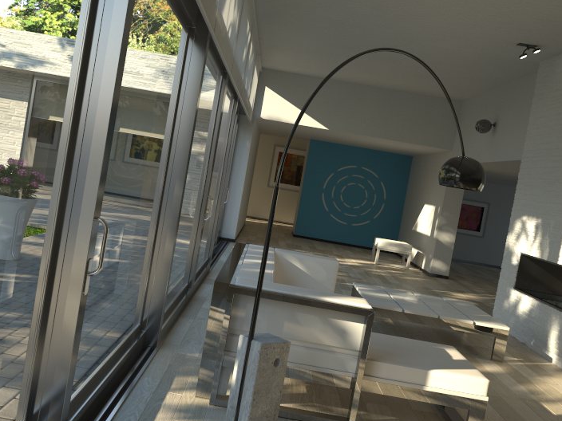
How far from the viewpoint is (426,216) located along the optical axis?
1334 centimetres

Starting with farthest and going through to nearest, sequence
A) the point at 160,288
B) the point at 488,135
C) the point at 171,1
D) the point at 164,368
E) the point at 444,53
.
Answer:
the point at 488,135 → the point at 444,53 → the point at 160,288 → the point at 164,368 → the point at 171,1

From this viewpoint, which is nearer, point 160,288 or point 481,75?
point 160,288

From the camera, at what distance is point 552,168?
7330mm

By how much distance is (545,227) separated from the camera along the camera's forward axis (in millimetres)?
7244

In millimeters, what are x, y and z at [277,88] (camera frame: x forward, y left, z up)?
(12155, 64, 2107)

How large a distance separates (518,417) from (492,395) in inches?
16.7

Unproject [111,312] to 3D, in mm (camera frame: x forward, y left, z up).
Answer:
(3583, 865, -523)

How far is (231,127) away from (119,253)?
492 centimetres

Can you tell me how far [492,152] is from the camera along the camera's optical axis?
9950 mm

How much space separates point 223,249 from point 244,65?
357cm

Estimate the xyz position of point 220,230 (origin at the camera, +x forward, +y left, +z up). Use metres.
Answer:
(12.26, 1.05, -0.35)

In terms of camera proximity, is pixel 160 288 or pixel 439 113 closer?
pixel 160 288

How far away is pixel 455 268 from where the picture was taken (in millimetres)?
14856

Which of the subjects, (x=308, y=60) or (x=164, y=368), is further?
(x=308, y=60)

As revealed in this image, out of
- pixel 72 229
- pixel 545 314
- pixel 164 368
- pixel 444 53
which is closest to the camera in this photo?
pixel 72 229

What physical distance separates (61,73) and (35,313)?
892 millimetres

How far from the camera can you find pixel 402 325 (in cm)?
710

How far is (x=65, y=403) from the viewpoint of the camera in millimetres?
2746

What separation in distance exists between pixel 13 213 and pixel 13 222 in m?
0.03

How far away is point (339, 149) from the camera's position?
616 inches

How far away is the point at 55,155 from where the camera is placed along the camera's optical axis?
2.52m

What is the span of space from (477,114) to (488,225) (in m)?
6.37
